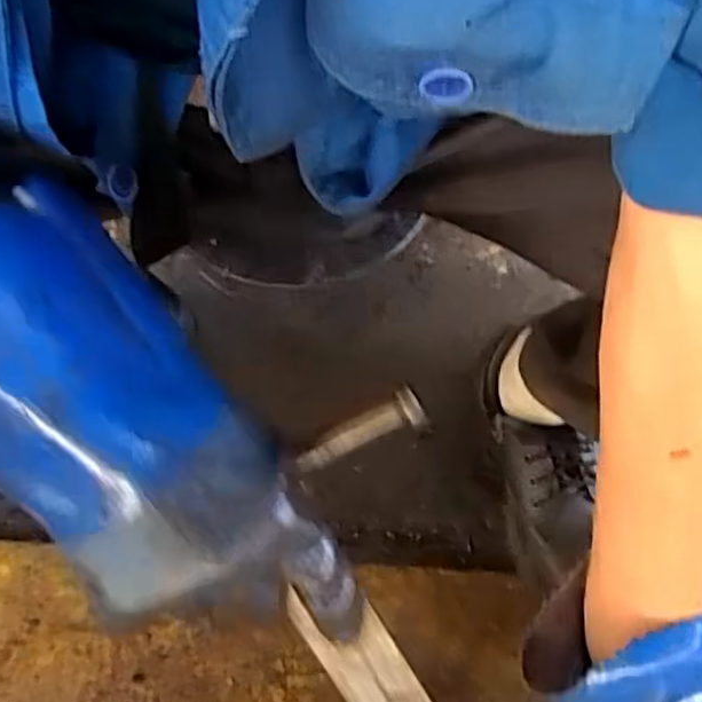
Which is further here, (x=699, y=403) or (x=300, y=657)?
(x=300, y=657)

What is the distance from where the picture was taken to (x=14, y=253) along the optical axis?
26.1 centimetres

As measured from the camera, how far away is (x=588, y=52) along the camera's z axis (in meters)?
0.226

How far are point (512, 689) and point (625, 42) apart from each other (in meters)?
0.507

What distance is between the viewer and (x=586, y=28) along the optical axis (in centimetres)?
22.4

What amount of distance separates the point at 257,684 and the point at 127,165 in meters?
0.432

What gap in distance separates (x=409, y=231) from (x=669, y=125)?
0.461 metres

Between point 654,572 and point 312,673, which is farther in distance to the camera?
point 312,673

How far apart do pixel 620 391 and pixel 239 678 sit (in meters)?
0.451

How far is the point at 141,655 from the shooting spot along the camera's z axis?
24.61 inches

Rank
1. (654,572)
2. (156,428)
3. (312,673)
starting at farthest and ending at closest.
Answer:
(312,673)
(654,572)
(156,428)

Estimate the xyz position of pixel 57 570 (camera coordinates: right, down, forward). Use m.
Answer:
(-0.263, 0.198, 0.661)

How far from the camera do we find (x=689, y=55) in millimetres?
220

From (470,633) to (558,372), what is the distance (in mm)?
244

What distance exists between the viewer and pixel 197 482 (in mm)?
264

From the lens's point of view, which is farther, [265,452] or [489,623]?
[489,623]

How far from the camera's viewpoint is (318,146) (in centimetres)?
39.2

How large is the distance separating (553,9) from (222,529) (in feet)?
0.645

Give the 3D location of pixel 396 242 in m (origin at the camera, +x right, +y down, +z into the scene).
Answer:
(0.041, -0.095, 0.682)

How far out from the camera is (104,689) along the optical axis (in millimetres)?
613

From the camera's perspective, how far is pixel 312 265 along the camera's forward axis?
0.673 meters

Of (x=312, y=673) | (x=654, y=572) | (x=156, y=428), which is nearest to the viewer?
(x=156, y=428)

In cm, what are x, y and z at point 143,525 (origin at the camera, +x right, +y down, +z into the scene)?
(-7.3, 6.2, 26.1)
